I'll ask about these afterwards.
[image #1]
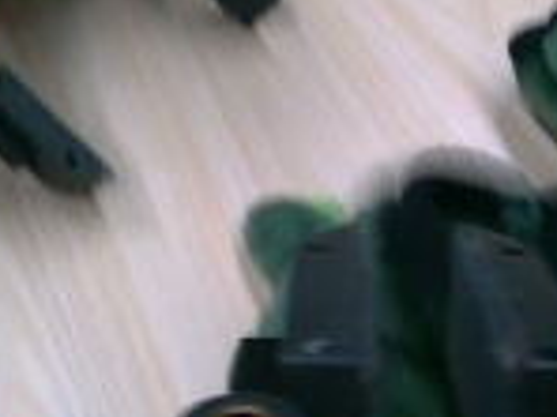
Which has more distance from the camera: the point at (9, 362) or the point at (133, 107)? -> point at (133, 107)
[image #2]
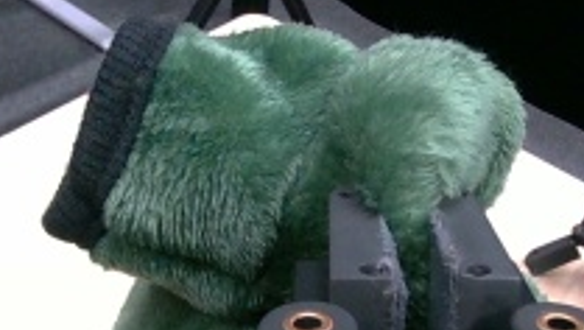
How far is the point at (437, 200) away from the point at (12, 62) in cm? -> 174.1
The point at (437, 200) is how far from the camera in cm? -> 9.5
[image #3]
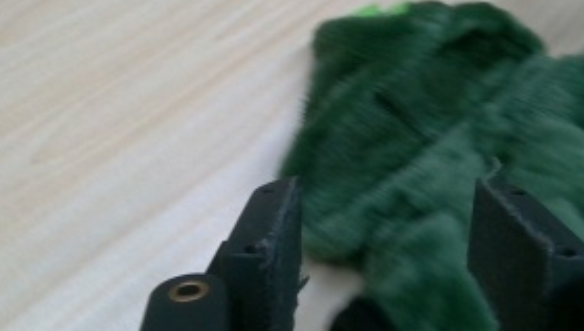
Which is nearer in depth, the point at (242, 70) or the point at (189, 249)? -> point at (189, 249)
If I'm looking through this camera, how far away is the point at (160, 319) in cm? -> 6.5
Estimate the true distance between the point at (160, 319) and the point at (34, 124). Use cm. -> 17.4
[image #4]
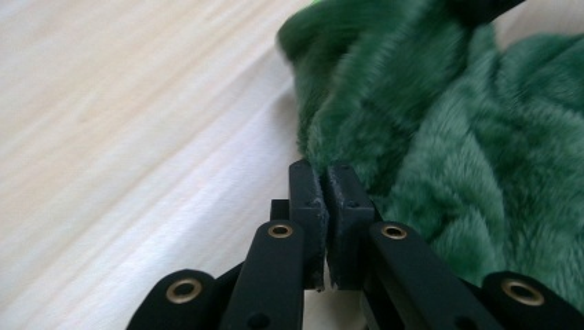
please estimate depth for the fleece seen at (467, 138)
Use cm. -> 14.2
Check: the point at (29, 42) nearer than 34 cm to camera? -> yes
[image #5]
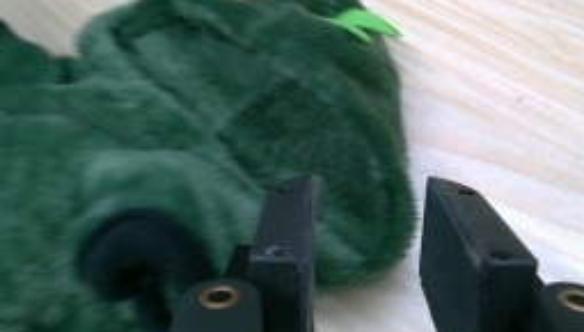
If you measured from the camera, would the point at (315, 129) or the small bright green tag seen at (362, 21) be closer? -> point at (315, 129)
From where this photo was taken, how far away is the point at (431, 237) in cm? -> 8.8
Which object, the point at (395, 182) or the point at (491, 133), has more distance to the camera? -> point at (491, 133)
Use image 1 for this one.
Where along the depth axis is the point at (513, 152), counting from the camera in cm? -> 23.3
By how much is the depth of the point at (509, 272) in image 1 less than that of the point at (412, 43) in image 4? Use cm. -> 5.8
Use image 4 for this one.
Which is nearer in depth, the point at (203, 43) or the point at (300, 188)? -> point at (300, 188)
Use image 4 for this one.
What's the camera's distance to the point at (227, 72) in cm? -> 18.3
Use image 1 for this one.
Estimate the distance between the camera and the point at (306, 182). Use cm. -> 23.4
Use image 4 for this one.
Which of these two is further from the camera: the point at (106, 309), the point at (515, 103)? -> point at (515, 103)
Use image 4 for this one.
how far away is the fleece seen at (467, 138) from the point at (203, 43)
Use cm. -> 16.3
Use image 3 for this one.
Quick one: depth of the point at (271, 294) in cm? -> 7.4
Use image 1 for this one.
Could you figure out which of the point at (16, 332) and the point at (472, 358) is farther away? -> point at (16, 332)
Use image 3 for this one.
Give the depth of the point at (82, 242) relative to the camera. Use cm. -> 18.1
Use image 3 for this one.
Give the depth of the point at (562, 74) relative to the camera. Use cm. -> 17.2
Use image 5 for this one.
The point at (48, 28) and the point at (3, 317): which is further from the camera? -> point at (48, 28)
